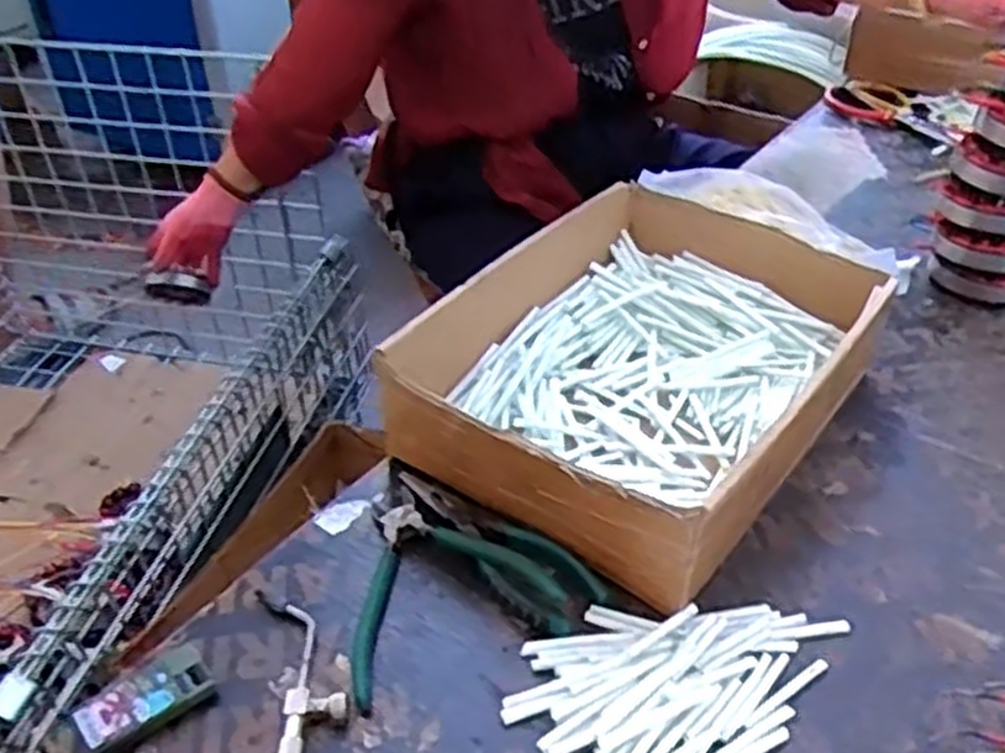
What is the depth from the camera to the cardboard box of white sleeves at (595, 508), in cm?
66.7
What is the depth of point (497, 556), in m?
0.54
